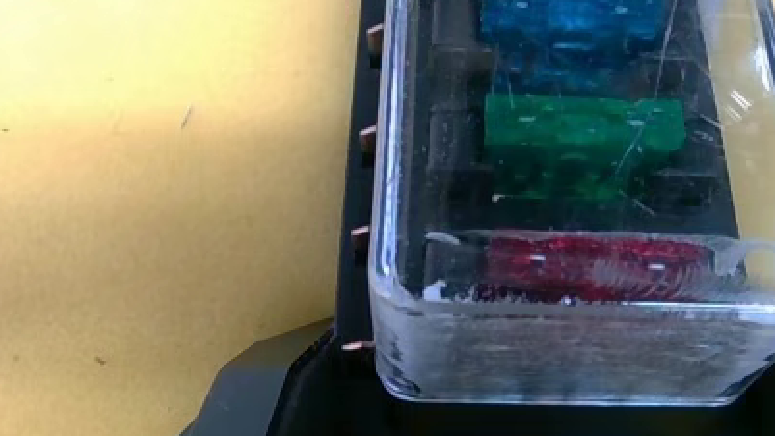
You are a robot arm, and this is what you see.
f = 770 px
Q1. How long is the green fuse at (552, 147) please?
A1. 19 mm.

